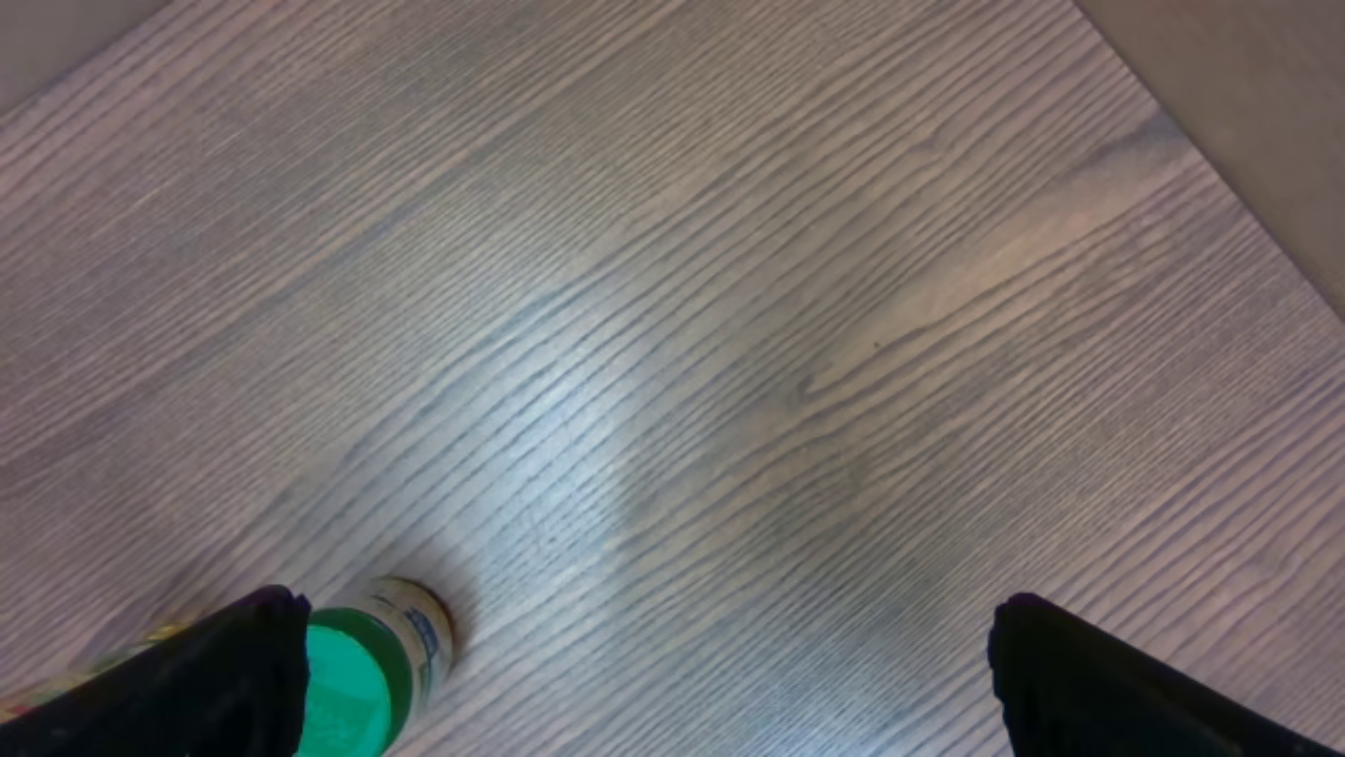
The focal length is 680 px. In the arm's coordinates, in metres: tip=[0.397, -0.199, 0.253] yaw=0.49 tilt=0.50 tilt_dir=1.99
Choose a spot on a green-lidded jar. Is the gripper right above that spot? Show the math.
Green-lidded jar: at (381, 638)
Spot straight below the gripper: (649, 479)
Gap right in the image ≈ -0.108 m
Gap up in the image ≈ -0.059 m
Image right, in the arm's axes = (cos(yaw), sin(yaw)) = (cos(0.49), sin(0.49)) = (0.882, 0.471)
Image up, in the arm's axes = (-sin(yaw), cos(yaw)) = (-0.471, 0.882)
Move = gap right * image right + gap up * image up = -0.108 * (0.882, 0.471) + (-0.059) * (-0.471, 0.882) = (-0.067, -0.103) m
Goal = tip + move = (0.397, -0.199) + (-0.067, -0.103) = (0.330, -0.302) m
Length of the move = sqrt((-0.067)^2 + (-0.103)^2) = 0.123 m
Lined up (within 0.02 m)? 0.123 >= 0.02, so no
